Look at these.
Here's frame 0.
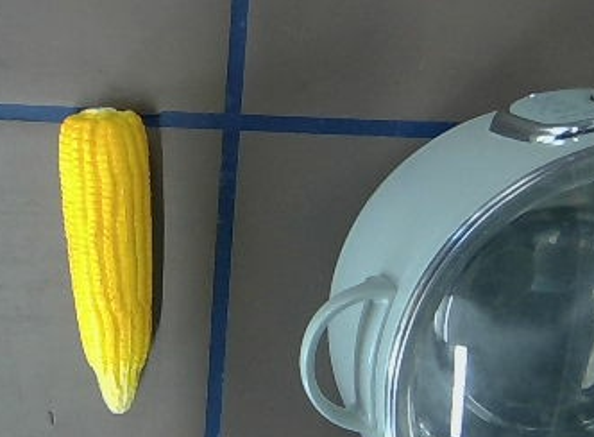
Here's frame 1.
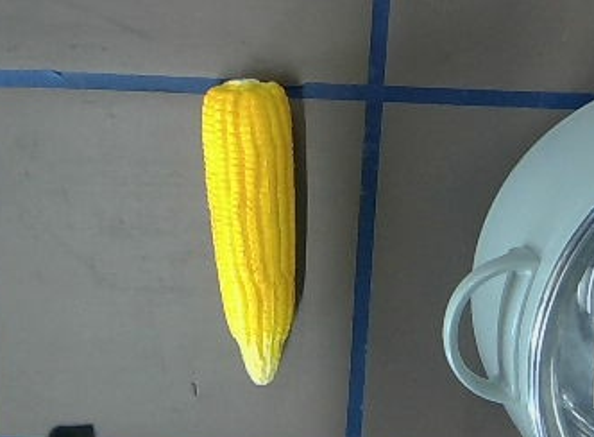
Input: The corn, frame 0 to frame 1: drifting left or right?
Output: Right
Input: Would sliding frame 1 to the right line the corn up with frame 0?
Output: No
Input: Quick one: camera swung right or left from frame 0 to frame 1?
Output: Left
